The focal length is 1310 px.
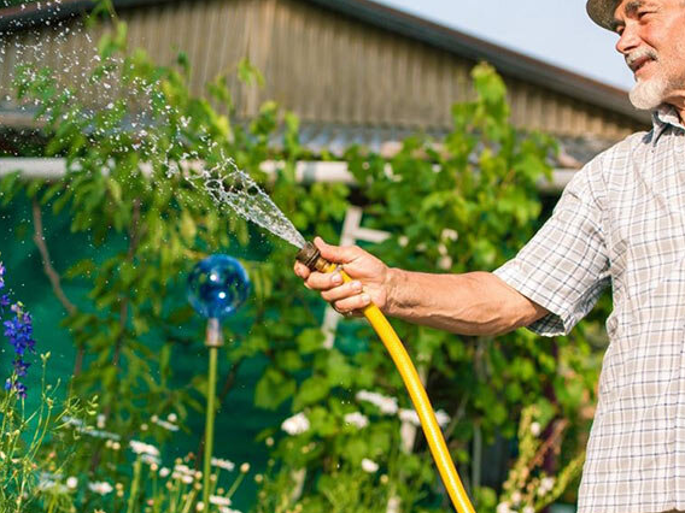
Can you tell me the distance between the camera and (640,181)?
2.69 meters

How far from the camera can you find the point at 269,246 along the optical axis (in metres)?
5.16

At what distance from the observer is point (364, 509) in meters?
4.75

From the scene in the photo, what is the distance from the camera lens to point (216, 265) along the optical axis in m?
4.00

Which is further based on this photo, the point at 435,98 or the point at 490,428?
the point at 435,98

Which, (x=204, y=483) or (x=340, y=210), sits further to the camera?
(x=340, y=210)

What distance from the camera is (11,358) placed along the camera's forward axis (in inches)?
130

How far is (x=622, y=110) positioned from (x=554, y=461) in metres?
5.94

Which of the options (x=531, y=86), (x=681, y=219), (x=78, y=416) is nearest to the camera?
(x=681, y=219)

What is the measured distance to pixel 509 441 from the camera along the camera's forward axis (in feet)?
19.0

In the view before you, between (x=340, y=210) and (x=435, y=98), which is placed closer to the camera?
(x=340, y=210)

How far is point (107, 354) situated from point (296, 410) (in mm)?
773

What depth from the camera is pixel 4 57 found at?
32.2 ft

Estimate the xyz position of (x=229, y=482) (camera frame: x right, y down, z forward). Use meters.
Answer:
(-0.48, 0.96, 5.51)

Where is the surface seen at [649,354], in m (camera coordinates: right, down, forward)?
(0.58, 0.19, 2.53)

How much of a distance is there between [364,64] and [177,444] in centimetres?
680

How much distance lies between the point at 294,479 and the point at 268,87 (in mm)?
6233

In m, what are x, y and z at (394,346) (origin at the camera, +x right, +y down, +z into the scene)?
(0.10, 0.18, 2.63)

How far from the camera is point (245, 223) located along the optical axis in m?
4.87

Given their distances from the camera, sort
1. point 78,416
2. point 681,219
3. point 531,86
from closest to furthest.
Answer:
point 681,219, point 78,416, point 531,86

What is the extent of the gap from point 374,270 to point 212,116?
2798 millimetres

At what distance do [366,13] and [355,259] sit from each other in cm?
875

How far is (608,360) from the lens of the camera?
2.67m
